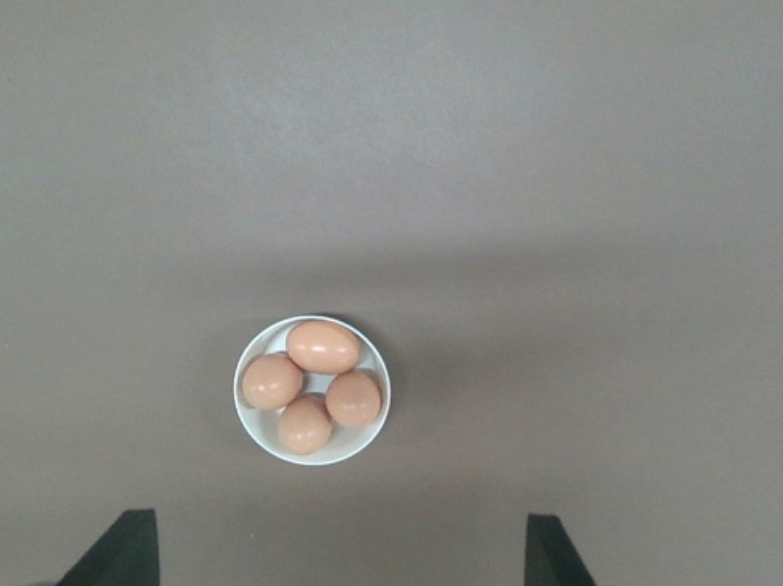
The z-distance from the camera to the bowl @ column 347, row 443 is 48.5cm.
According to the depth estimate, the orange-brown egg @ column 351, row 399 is 47.1cm from the camera.
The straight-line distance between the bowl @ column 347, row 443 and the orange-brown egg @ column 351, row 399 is 3.9cm.
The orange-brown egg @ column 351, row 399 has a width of 4.2cm.
